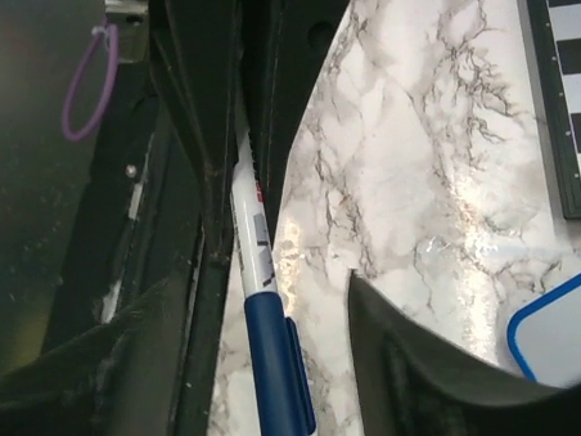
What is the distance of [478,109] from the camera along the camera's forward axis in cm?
42.5

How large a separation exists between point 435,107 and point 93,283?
33.3 cm

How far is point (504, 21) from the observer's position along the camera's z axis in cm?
45.7

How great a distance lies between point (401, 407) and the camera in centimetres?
8.2

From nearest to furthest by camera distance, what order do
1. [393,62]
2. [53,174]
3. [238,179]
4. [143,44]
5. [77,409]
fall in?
[77,409], [238,179], [393,62], [53,174], [143,44]

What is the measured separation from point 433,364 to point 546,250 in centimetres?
32.6

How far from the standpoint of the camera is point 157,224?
44.8 centimetres

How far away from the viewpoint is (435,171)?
41.0cm

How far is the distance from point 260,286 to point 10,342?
383 mm

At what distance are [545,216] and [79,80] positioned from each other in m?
0.476

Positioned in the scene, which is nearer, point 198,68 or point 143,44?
point 198,68

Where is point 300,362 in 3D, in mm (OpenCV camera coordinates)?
(3, 39, 136)

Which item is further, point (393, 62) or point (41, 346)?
point (393, 62)

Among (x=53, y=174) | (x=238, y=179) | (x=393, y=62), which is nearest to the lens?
(x=238, y=179)

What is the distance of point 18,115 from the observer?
54.5 cm

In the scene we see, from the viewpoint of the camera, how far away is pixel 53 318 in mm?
431

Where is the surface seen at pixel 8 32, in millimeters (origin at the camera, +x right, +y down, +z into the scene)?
(-344, -226, 609)

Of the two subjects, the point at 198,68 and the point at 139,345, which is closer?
the point at 139,345

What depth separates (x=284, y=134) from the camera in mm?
158

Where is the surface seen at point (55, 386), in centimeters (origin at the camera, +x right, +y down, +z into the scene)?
(-3.5, 2.5, 7.5)

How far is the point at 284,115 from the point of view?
0.505 ft

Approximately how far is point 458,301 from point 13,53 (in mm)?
563
